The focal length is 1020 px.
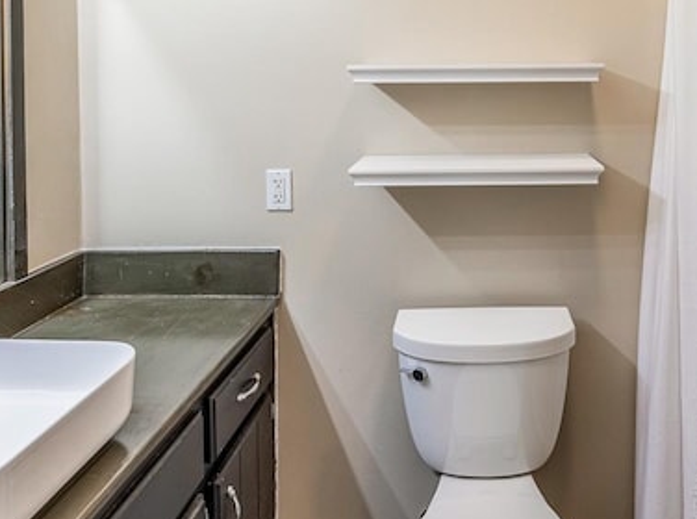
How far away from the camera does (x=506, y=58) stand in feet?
8.73

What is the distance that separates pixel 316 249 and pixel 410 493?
0.74 meters

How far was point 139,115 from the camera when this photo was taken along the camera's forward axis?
110 inches

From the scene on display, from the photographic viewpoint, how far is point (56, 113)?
2.67 meters

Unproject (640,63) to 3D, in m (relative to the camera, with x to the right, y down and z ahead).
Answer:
(0.76, -0.51, 2.63)

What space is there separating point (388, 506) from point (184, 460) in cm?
107

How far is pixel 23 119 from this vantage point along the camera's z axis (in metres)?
2.47

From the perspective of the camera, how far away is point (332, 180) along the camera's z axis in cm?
275

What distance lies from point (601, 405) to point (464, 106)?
0.89m

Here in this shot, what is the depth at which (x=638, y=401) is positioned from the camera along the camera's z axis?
2.65m

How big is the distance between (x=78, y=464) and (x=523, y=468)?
1305mm

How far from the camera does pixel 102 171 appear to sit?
2815mm

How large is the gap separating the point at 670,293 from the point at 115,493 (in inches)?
58.9

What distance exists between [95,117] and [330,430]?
1.06 meters

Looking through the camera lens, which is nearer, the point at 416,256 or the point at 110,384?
the point at 110,384

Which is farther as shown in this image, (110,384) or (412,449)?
(412,449)

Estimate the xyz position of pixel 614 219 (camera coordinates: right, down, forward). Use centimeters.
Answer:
(71, -11, 268)

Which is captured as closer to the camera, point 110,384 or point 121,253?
point 110,384

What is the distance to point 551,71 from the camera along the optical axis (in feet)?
8.24

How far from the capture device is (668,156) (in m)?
2.49

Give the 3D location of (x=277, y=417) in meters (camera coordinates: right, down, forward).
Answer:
(-0.20, 0.44, 2.85)
